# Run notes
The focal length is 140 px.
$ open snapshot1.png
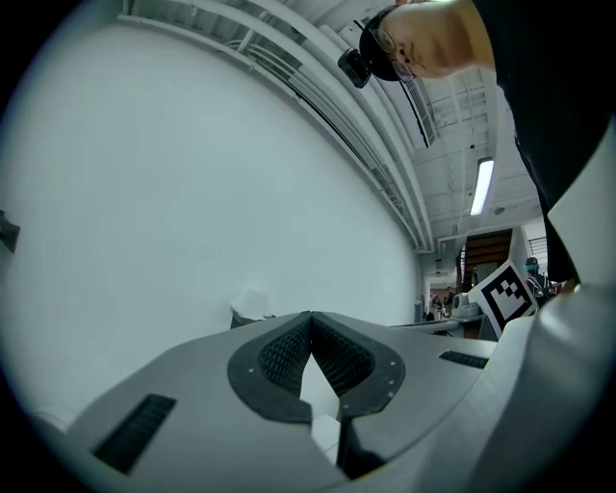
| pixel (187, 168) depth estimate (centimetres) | 42.1 |
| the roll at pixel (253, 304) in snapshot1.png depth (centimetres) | 51.4 |
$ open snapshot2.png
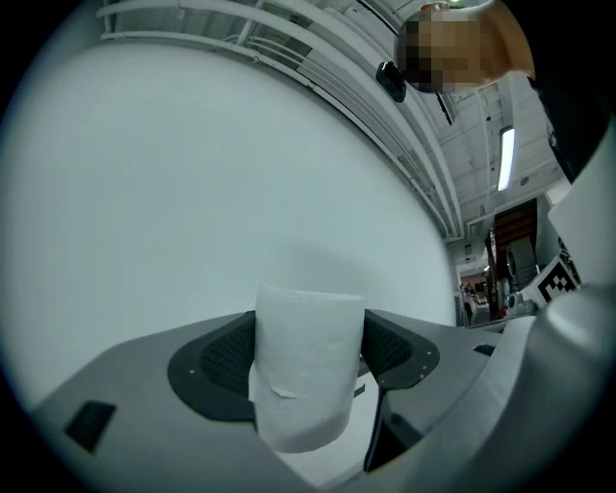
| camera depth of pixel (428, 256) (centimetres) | 127.8 |
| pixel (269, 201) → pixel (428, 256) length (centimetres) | 165.8 |
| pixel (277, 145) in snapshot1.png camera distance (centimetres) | 74.9 |
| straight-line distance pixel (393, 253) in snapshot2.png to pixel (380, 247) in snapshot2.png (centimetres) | 13.9 |
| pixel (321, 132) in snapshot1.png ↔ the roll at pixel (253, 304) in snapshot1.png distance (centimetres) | 142.4 |
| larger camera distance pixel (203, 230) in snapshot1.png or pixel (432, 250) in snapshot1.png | pixel (432, 250) in snapshot1.png |
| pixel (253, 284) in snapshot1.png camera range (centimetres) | 56.0 |
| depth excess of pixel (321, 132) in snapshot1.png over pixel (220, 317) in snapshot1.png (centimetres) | 66.6 |
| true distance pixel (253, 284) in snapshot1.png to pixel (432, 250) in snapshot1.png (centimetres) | 424.8 |
